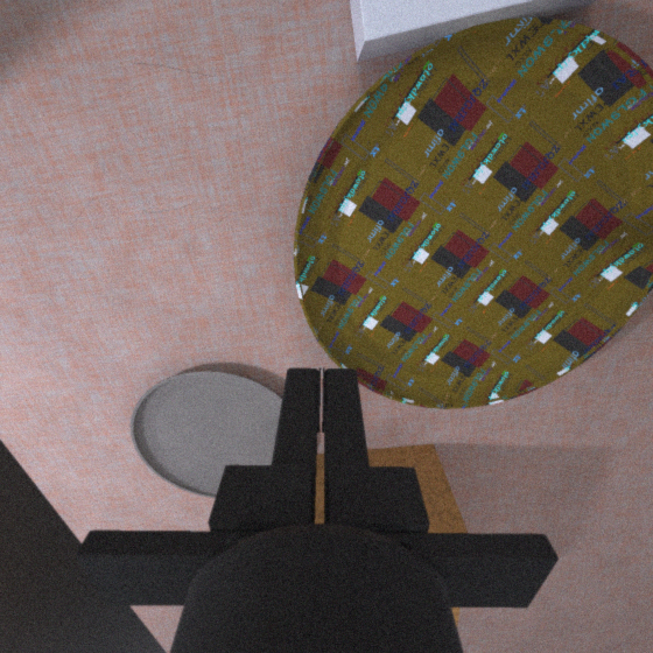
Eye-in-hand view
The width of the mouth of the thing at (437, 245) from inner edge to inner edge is 23.2 cm.
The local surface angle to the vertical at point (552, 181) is 90°.
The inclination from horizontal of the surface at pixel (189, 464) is 1°.
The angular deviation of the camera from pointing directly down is 27°.
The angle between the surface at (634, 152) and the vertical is 66°.
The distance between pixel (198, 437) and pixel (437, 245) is 25.3 cm.
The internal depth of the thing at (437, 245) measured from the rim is 1.5 cm.
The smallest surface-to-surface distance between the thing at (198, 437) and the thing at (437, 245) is 5.9 cm.
